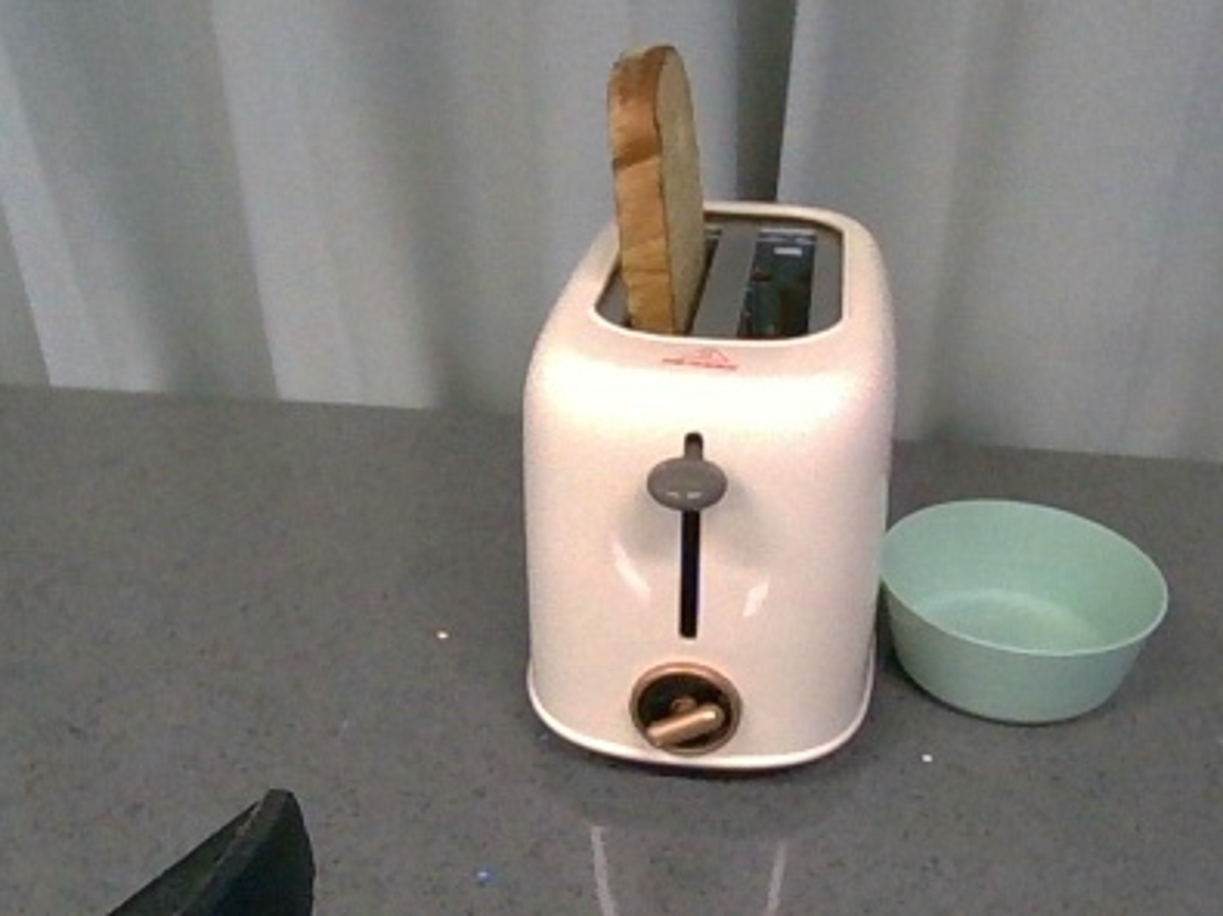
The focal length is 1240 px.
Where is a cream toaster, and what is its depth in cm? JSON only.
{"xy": [704, 465], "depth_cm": 37.6}
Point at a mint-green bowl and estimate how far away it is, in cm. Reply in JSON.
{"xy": [1023, 604], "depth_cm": 56.6}
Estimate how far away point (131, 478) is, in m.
0.68
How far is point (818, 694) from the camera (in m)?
0.44
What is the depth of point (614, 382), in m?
0.39
